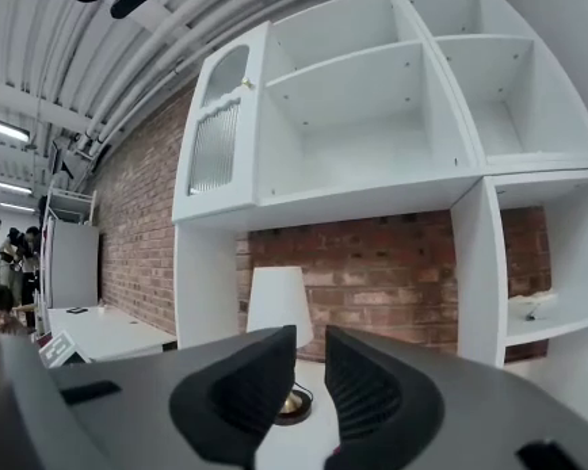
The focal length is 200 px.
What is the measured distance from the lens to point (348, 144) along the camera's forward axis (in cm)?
59.2

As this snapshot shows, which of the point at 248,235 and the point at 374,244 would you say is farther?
the point at 248,235

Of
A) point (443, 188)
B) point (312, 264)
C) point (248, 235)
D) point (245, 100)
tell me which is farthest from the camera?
point (248, 235)

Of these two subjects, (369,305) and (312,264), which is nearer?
(369,305)

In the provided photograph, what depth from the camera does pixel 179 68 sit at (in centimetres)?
117.4

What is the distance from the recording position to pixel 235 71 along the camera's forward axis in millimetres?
515

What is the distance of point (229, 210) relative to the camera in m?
0.446

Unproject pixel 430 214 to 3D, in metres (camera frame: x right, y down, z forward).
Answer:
(0.395, -0.057, 0.521)

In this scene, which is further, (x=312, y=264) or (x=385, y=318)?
(x=312, y=264)

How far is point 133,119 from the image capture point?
1.716 m

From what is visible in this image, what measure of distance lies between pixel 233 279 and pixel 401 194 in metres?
0.618

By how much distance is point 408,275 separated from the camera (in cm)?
53.8

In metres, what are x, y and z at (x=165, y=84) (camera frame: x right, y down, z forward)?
(-1.098, -1.234, 1.336)

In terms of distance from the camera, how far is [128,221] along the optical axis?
1499 mm

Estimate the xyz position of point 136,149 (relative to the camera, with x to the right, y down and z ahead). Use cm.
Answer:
(-153.6, -79.7, 164.1)

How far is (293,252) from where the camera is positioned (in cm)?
72.2

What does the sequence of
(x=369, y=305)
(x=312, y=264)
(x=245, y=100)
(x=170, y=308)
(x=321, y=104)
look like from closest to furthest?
1. (x=245, y=100)
2. (x=321, y=104)
3. (x=369, y=305)
4. (x=312, y=264)
5. (x=170, y=308)

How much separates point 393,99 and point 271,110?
0.346 meters

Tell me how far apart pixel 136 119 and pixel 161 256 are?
5.641ft

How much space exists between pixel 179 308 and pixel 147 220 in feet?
3.610

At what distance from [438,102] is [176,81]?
193.0cm

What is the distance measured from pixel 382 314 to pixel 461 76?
2.296 feet

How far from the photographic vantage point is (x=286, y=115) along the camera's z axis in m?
0.558
